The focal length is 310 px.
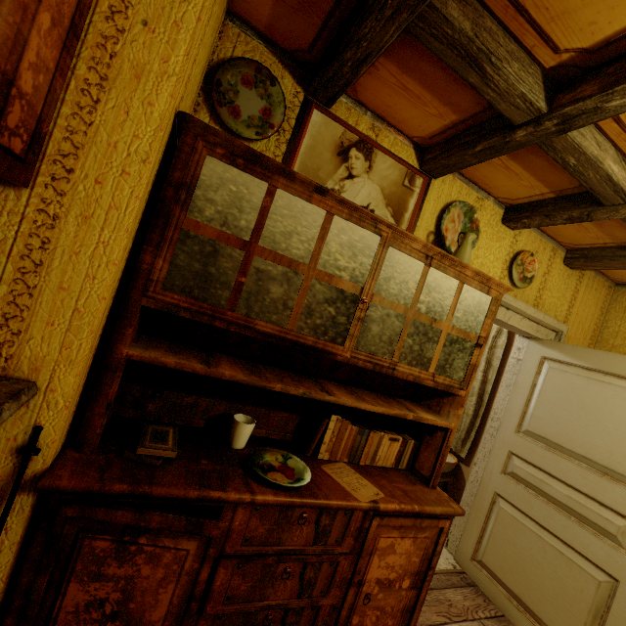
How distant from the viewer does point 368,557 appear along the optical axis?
1509mm

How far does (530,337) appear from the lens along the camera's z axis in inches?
109

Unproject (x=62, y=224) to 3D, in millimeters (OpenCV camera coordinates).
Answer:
(-735, -259, 917)

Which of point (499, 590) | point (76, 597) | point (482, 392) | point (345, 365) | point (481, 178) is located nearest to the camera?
point (76, 597)

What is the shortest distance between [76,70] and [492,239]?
2501 millimetres

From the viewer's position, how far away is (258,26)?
5.00 ft

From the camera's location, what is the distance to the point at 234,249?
47.3 inches

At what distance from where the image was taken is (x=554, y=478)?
2336mm

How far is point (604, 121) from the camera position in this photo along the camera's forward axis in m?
1.39

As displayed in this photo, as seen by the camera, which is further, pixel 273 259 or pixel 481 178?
pixel 481 178

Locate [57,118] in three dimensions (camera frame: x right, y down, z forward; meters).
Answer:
(-0.72, -0.55, 0.88)

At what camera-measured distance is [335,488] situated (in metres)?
1.46

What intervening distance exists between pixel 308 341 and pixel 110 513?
0.88 m

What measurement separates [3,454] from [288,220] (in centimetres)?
119

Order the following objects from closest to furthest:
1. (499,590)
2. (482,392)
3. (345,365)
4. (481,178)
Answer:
1. (345,365)
2. (481,178)
3. (499,590)
4. (482,392)

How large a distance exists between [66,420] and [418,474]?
181cm

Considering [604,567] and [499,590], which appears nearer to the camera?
[604,567]

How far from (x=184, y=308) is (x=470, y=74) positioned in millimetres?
1465

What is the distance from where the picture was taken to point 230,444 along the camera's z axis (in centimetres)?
151

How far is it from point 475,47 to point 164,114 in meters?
1.13

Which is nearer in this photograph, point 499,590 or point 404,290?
point 404,290

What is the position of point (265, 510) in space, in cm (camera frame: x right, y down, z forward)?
(-19, 80, 128)

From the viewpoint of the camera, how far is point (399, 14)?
1112 mm
